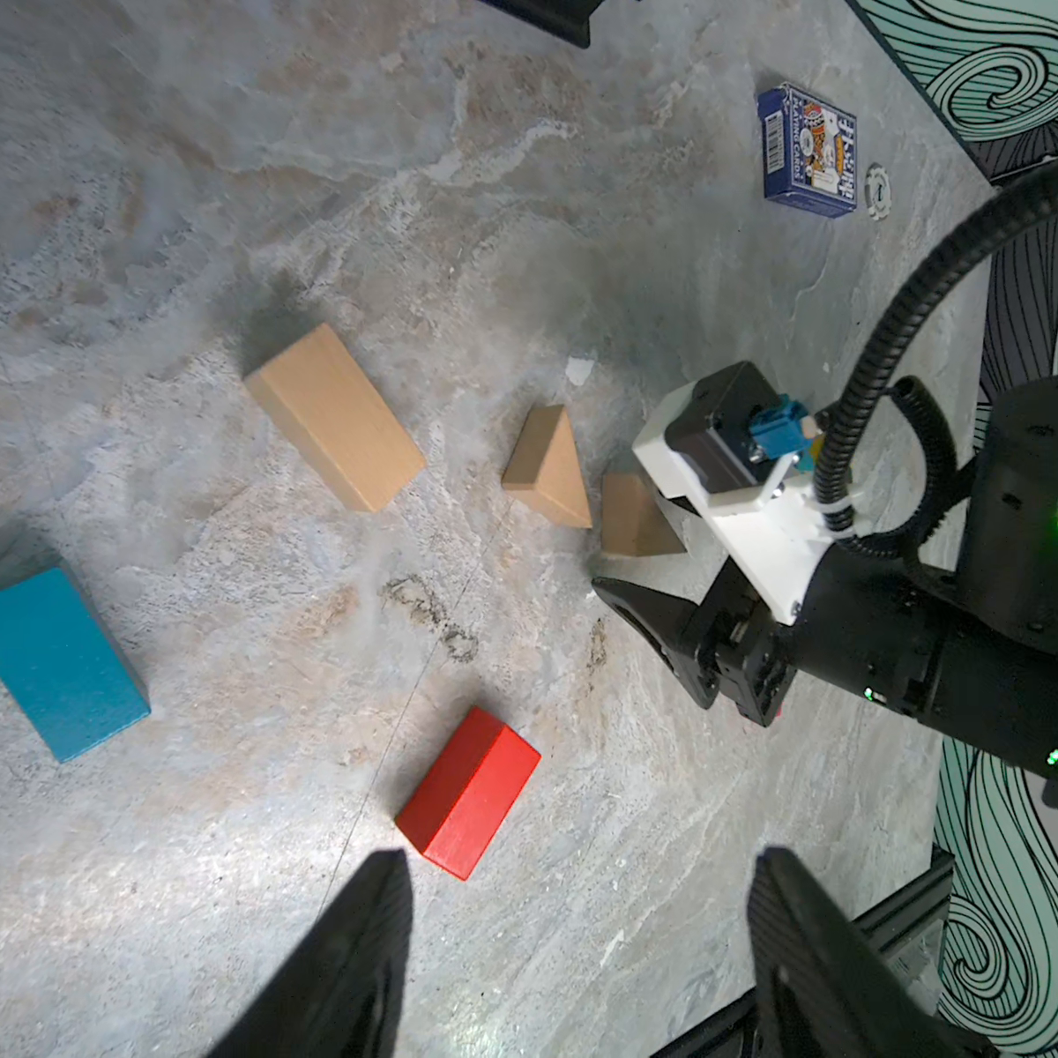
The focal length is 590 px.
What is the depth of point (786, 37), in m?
0.399
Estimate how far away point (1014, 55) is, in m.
0.524
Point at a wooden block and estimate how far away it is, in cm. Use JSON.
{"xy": [319, 398], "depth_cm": 20.6}
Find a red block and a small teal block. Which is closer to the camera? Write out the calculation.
Red block: pixel (455, 813), depth ~ 25.1 cm
Small teal block: pixel (37, 633), depth ~ 16.8 cm
Compare the depths: 16.8 < 25.1
Closer: small teal block
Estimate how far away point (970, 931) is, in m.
0.688
